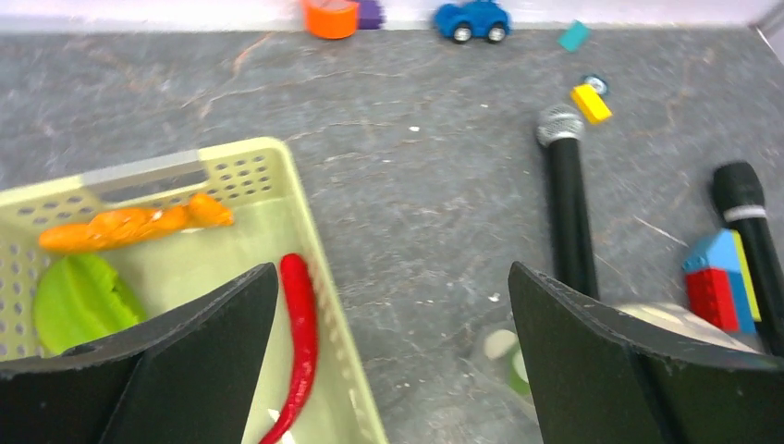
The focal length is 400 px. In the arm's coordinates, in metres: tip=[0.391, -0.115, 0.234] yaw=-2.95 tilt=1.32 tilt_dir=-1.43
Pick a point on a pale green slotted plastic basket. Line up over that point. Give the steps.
Pale green slotted plastic basket: at (175, 267)
Where the gripper would land: (349, 349)
Gap right in the picture ≈ -0.153 m
Gap up in the picture ≈ 0.065 m
Picture right, in the arm's axes = (cos(yaw), sin(yaw)) = (cos(-2.95), sin(-2.95)) = (-0.982, -0.190)
Picture up, in the arm's axes = (-sin(yaw), cos(yaw)) = (0.190, -0.982)
Move = gap right × picture right + gap up × picture up = -0.153 × (-0.982, -0.190) + 0.065 × (0.190, -0.982) = (0.163, -0.035) m
New position = tip + move = (0.391, -0.115) + (0.163, -0.035) = (0.554, -0.150) m
Length of the move = √(0.163² + (-0.035)²) = 0.167 m
Already lined up (within 0.02 m)? 0.167 ≥ 0.02, so no
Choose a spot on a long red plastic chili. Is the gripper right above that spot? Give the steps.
Long red plastic chili: at (295, 277)
Where the gripper would land: (349, 349)
Gap right in the picture ≈ -0.049 m
Gap up in the picture ≈ 0.053 m
Picture right, in the arm's axes = (cos(yaw), sin(yaw)) = (cos(-2.95), sin(-2.95)) = (-0.982, -0.190)
Picture up, in the arm's axes = (-sin(yaw), cos(yaw)) = (0.190, -0.982)
Move = gap right × picture right + gap up × picture up = -0.049 × (-0.982, -0.190) + 0.053 × (0.190, -0.982) = (0.058, -0.043) m
New position = tip + move = (0.391, -0.115) + (0.058, -0.043) = (0.449, -0.158) m
Length of the move = √(0.058² + (-0.043)²) = 0.072 m
Lined up (within 0.02 m)? 0.072 ≥ 0.02, so no
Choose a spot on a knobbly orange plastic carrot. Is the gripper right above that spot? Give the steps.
Knobbly orange plastic carrot: at (123, 227)
Where the gripper would land: (349, 349)
Gap right in the picture ≈ -0.174 m
Gap up in the picture ≈ 0.075 m
Picture right, in the arm's axes = (cos(yaw), sin(yaw)) = (cos(-2.95), sin(-2.95)) = (-0.982, -0.190)
Picture up, in the arm's axes = (-sin(yaw), cos(yaw)) = (0.190, -0.982)
Move = gap right × picture right + gap up × picture up = -0.174 × (-0.982, -0.190) + 0.075 × (0.190, -0.982) = (0.185, -0.041) m
New position = tip + move = (0.391, -0.115) + (0.185, -0.041) = (0.576, -0.156) m
Length of the move = √(0.185² + (-0.041)²) = 0.189 m
Lined up (within 0.02 m)? 0.189 ≥ 0.02, so no
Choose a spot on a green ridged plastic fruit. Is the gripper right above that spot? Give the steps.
Green ridged plastic fruit: at (85, 302)
Where the gripper would land: (349, 349)
Gap right in the picture ≈ -0.187 m
Gap up in the picture ≈ 0.021 m
Picture right, in the arm's axes = (cos(yaw), sin(yaw)) = (cos(-2.95), sin(-2.95)) = (-0.982, -0.190)
Picture up, in the arm's axes = (-sin(yaw), cos(yaw)) = (0.190, -0.982)
Move = gap right × picture right + gap up × picture up = -0.187 × (-0.982, -0.190) + 0.021 × (0.190, -0.982) = (0.188, 0.015) m
New position = tip + move = (0.391, -0.115) + (0.188, 0.015) = (0.579, -0.100) m
Length of the move = √(0.188² + 0.015²) = 0.189 m
Lined up (within 0.02 m)? 0.189 ≥ 0.02, so no
